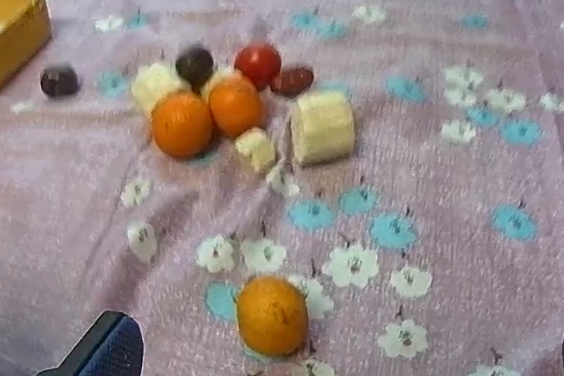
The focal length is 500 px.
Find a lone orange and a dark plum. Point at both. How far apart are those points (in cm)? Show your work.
Lone orange: at (273, 315), depth: about 17.8 cm
Dark plum: at (195, 66), depth: about 28.1 cm
Offset across the image: about 13.0 cm
Depth offset = 28.1 - 17.8 = 10.3 cm
Straight-line distance = sqrt(offset across the image^2 + depth offset^2) = sqrt(13.0^2 + 10.3^2) = 16.6 cm
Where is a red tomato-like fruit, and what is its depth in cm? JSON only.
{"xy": [258, 64], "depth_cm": 29.9}
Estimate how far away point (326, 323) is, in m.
0.207
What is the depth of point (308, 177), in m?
0.266
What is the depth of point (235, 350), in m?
0.196
